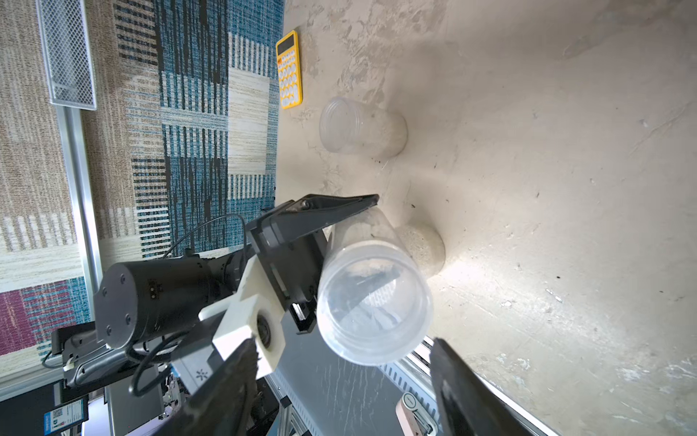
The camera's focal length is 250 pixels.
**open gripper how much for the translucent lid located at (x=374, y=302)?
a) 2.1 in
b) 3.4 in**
a

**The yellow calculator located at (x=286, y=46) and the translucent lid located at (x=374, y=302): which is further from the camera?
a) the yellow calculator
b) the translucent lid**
a

